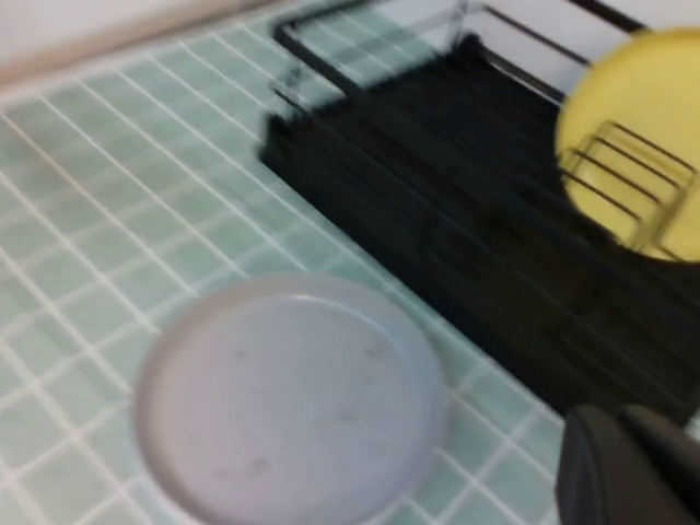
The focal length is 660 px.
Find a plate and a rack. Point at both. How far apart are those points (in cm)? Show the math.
Plate: pixel (290, 395), depth ≈ 43.5 cm
Rack: pixel (459, 242), depth ≈ 51.8 cm
Offset in the image plane ≈ 16.4 cm
Depth offset = 51.8 - 43.5 = 8.3 cm
Distance = sqrt(offset in the image plane^2 + depth offset^2) = sqrt(16.4^2 + 8.3^2) = 18.4 cm
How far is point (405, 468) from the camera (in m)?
0.407
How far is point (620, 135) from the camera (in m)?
0.529
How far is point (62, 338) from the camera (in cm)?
44.5
